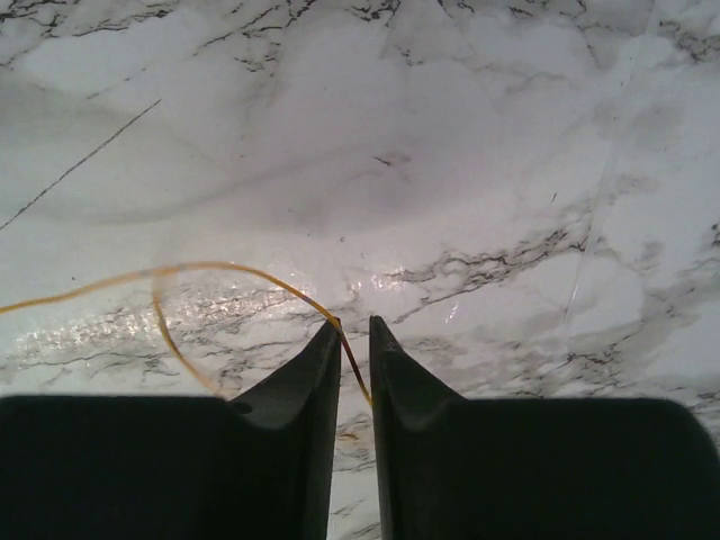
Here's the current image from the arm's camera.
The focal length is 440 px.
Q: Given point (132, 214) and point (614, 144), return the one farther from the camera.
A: point (614, 144)
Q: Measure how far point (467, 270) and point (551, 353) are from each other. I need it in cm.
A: 7.6 cm
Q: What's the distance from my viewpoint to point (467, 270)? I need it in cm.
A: 19.6 cm
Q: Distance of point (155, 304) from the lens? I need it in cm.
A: 17.5 cm
